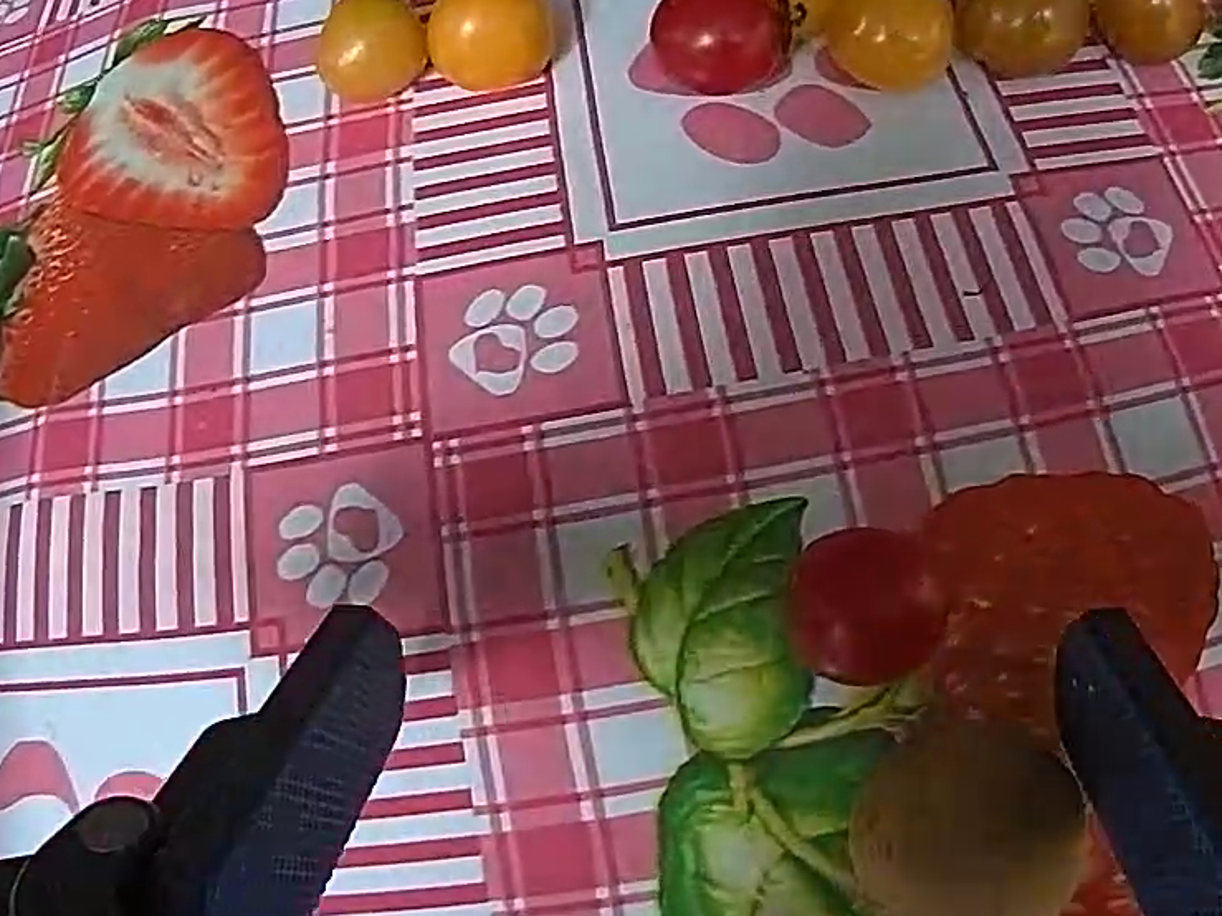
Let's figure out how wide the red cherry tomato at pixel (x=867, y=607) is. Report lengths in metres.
Best guess: 0.019 metres.
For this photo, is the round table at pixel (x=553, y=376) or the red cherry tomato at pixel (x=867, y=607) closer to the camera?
Should be the red cherry tomato.
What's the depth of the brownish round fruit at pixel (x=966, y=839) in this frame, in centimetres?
10.0 centimetres or so.
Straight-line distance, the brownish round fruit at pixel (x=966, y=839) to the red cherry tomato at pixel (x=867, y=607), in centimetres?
It's about 3.0 centimetres.
